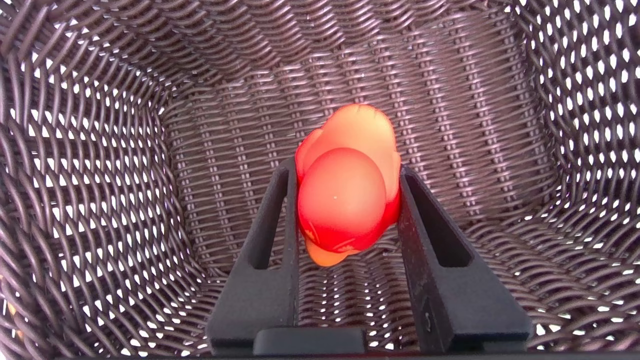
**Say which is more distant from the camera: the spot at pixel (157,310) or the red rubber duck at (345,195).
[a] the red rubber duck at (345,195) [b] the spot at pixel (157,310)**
b

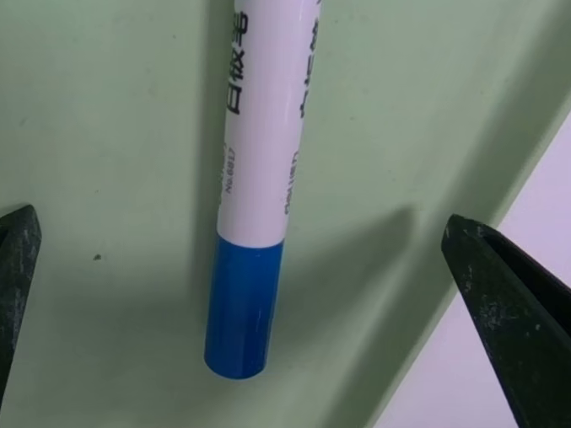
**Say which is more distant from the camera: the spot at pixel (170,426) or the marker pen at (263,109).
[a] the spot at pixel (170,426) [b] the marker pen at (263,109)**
a

